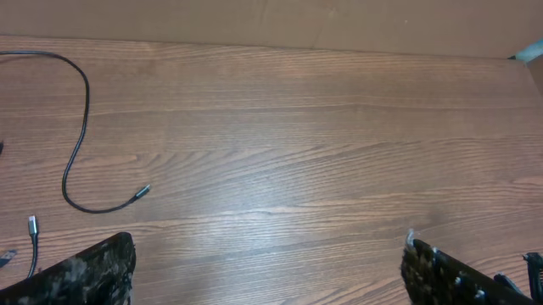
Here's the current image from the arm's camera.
How much reach is still needed along the approach axis to get level with the silvery plug near (142, 192)? Report lengths in cm. Number only. 32.9
Is the silvery plug near (142, 192) left or right of the robot hand? left
